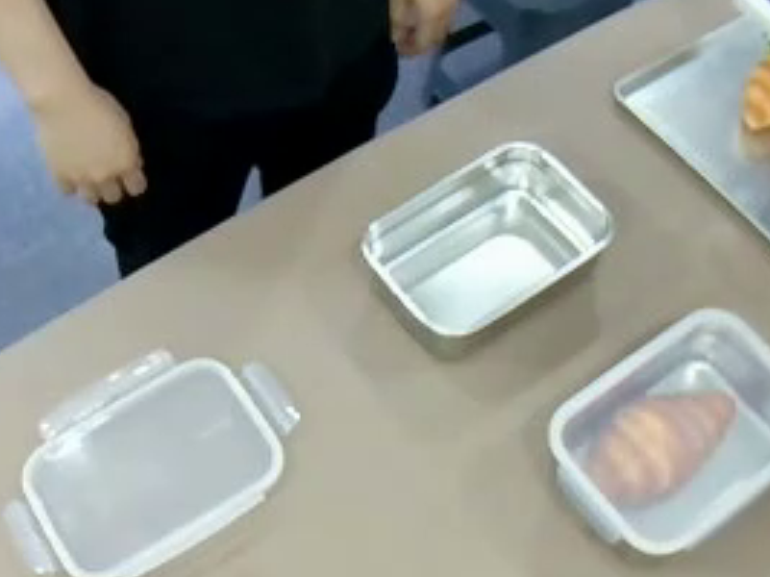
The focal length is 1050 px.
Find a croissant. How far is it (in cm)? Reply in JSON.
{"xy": [658, 442], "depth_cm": 77.4}
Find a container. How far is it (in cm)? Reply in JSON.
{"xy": [710, 350], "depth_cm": 77.8}
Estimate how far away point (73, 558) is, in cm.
75.9
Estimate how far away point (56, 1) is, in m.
0.800
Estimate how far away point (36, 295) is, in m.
1.968
